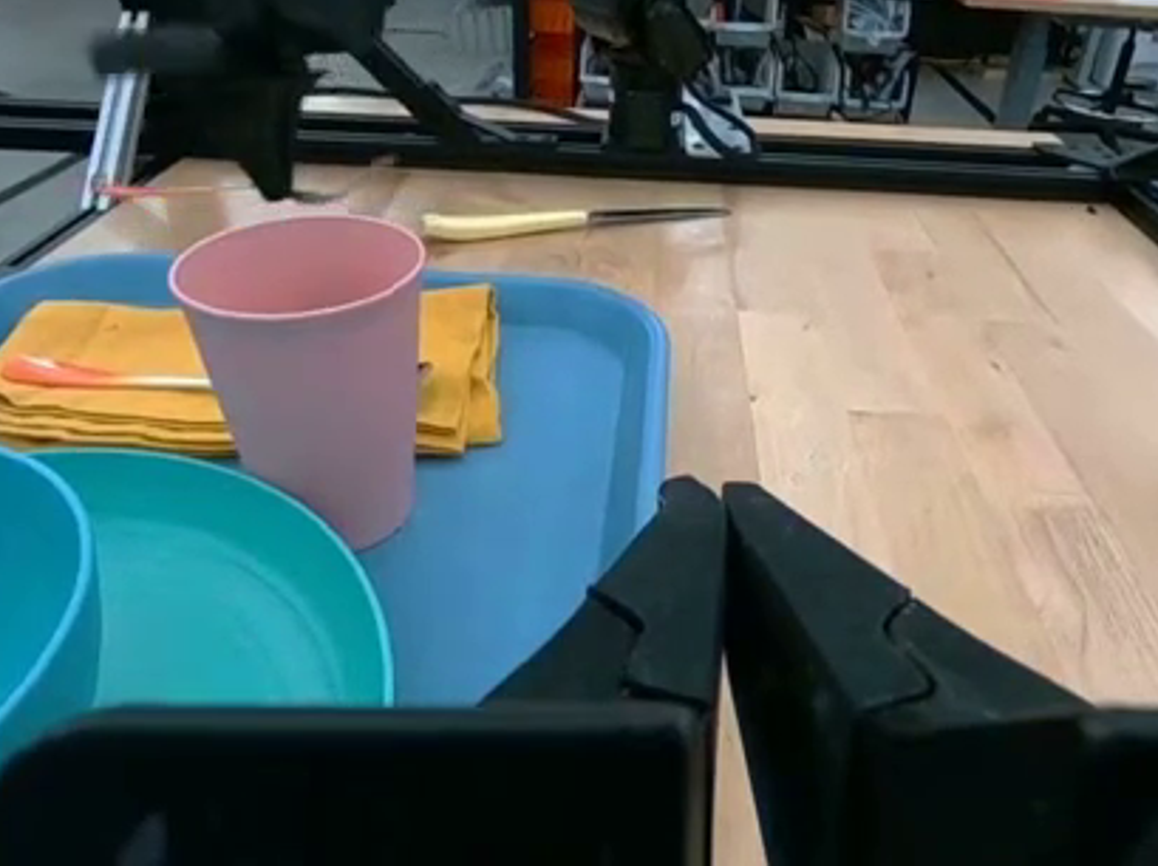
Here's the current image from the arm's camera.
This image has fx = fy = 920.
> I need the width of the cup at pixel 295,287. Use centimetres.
7.0
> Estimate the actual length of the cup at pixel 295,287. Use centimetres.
10.3
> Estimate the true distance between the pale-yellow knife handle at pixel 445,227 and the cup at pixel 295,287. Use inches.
10.3
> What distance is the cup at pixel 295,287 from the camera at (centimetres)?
35.4
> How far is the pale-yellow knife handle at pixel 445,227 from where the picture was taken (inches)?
24.0
